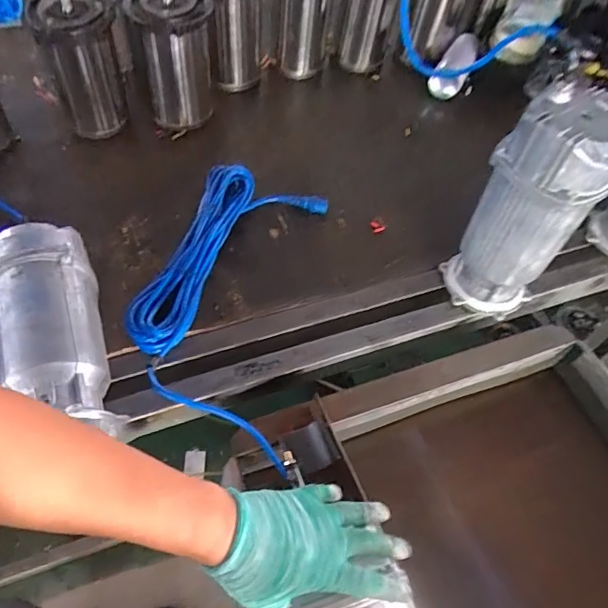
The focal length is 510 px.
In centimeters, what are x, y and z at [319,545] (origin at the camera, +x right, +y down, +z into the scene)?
(1.3, 20.7, 42.4)

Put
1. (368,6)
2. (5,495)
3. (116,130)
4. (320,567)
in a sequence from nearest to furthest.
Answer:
1. (5,495)
2. (320,567)
3. (116,130)
4. (368,6)

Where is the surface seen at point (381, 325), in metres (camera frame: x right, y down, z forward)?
(0.115, 0.034, 0.775)

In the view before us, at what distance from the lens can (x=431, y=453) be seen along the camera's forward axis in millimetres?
806

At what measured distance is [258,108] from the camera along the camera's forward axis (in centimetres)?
107.4

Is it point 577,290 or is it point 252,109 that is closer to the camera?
point 577,290

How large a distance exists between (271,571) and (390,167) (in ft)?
2.636

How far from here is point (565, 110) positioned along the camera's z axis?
61.7 cm

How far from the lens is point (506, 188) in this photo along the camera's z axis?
0.657 m

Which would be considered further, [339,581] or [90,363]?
[90,363]

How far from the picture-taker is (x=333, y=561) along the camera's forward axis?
0.421m

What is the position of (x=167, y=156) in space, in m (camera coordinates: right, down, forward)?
(-0.265, -0.282, 0.999)

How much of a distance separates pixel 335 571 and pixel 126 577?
1.062 m

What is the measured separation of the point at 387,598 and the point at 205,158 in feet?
2.734

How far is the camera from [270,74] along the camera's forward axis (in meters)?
1.141

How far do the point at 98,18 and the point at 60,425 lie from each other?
0.757m

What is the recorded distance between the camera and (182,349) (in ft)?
2.329

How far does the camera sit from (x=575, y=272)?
34.25 inches

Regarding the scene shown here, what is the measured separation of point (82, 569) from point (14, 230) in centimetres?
97.7

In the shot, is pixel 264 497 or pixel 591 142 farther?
pixel 591 142

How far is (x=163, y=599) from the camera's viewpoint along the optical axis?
4.031ft

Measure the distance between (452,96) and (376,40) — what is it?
209 millimetres

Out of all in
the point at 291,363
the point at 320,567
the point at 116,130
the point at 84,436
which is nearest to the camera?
the point at 84,436
